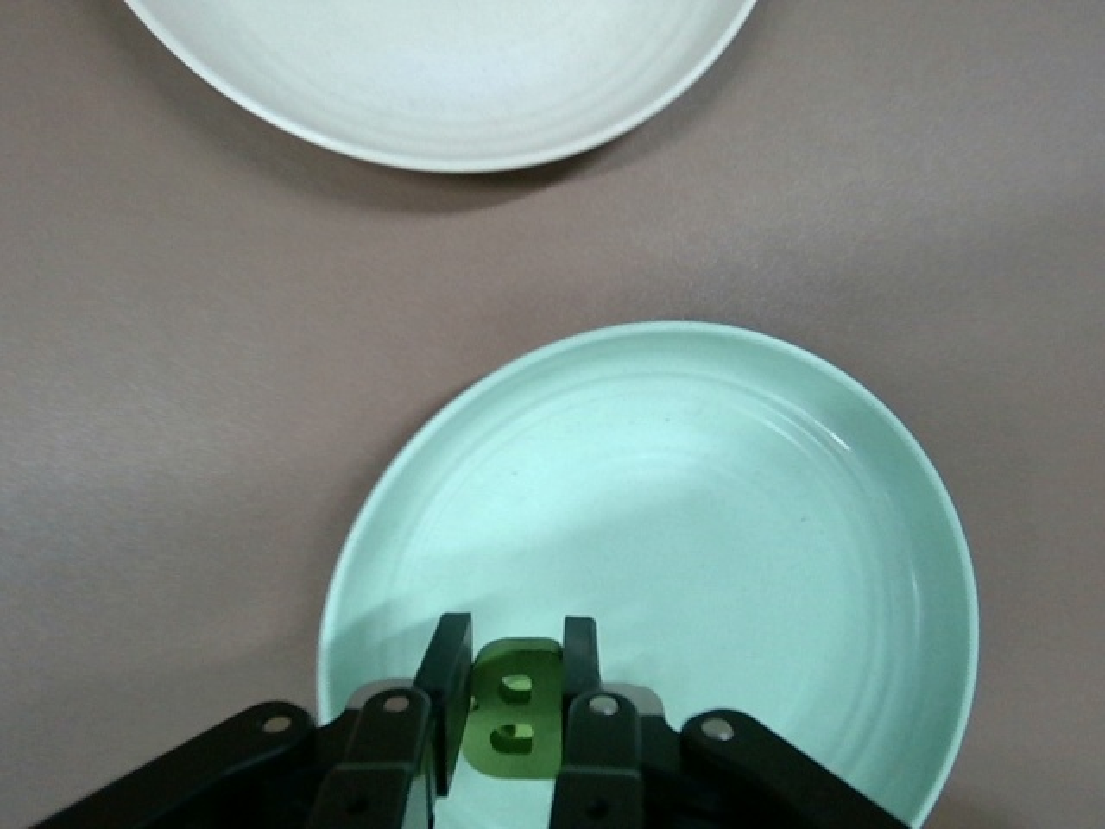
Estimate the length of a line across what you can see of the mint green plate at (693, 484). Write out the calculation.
True span ≈ 18.8 cm
Edge pixels: (371, 495), (976, 603)
Span in the image = sqrt((976 - 371)^2 + (603 - 495)^2) = 615 px
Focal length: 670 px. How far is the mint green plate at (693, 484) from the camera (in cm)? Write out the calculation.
Distance from the camera = focal length * true span / span in the image = 670 * 18.8 / 615 = 20.5 cm
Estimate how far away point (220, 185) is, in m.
0.194
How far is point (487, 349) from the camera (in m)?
0.208
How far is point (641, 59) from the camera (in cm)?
20.0
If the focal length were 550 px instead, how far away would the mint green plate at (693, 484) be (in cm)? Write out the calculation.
Distance from the camera = focal length * true span / span in the image = 550 * 18.8 / 615 = 16.8 cm
